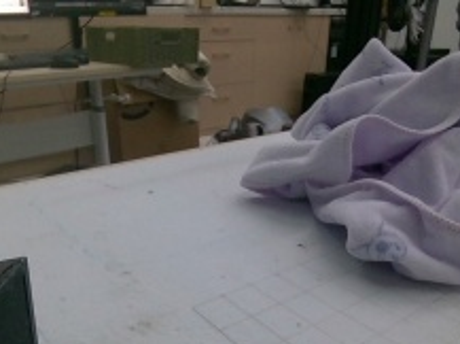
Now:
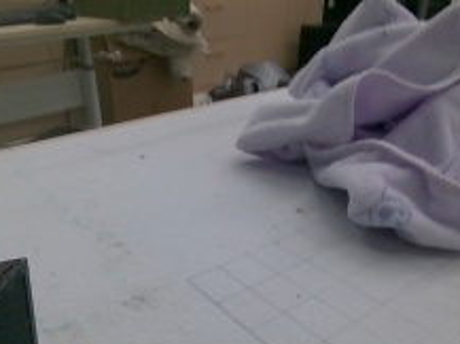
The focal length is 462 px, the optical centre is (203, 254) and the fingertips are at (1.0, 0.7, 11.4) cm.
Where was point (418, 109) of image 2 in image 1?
[413, 152]
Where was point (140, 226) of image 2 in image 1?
[147, 256]
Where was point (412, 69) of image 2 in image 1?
[407, 114]
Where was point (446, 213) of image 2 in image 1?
[440, 248]
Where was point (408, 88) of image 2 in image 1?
[403, 132]
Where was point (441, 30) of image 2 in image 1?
[434, 80]
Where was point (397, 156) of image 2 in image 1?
[393, 194]
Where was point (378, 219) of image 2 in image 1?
[375, 253]
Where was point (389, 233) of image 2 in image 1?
[386, 267]
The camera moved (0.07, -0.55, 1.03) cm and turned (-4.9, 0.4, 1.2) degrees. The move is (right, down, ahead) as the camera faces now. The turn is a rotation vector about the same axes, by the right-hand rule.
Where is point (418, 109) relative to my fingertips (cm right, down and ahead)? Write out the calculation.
In image 1: (413, 152)
Lens distortion: small
Without the rotation = (413, 152) rotated by (4.9, -0.4, -1.2) degrees = (411, 106)
Disparity in x = 411 - 418 = -7 px, too small to triangulate
Estimated depth: about 29.3 cm
Right of the camera = (x - centre x) * depth / focal length = (418 - 203) * 29.3 / 462 = 13.6 cm
Down from the camera = (y - centre y) * depth / focal length = (109 - 254) * 29.3 / 462 = -9.2 cm
From the fingertips = (right, down, depth) - fingertips = (13.6, -9.2, 29.3) - (1.0, 0.7, 11.4) = (12.6, -9.9, 17.9) cm
Is that point where the fingertips would close? no
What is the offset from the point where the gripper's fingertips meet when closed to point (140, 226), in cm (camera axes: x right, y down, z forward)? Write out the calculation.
In image 1: (147, 256)
Lens distortion: small
Without the rotation = (147, 256) rotated by (4.9, -0.4, -1.2) degrees = (143, 218)
Disparity in y = 218 - 226 = -8 px, too small to triangulate
Estimated depth: about 27.9 cm
Right of the camera = (x - centre x) * depth / focal length = (140 - 203) * 27.9 / 462 = -3.8 cm
Down from the camera = (y - centre y) * depth / focal length = (226 - 254) * 27.9 / 462 = -1.7 cm
From the fingertips = (right, down, depth) - fingertips = (-3.8, -1.7, 27.9) - (1.0, 0.7, 11.4) = (-4.8, -2.4, 16.5) cm
Is that point where the fingertips would close? no
